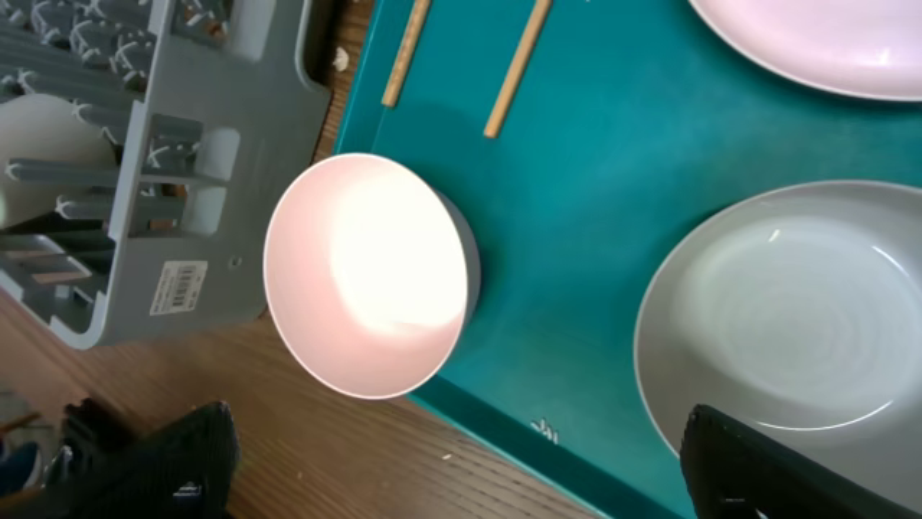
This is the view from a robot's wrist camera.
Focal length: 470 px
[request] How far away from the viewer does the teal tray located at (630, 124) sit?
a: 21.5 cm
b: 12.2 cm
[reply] a: 21.5 cm
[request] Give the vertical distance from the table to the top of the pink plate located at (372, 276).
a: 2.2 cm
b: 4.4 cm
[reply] b: 4.4 cm
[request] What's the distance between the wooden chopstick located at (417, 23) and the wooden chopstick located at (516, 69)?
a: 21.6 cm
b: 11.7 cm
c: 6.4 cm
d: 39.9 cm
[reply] c: 6.4 cm
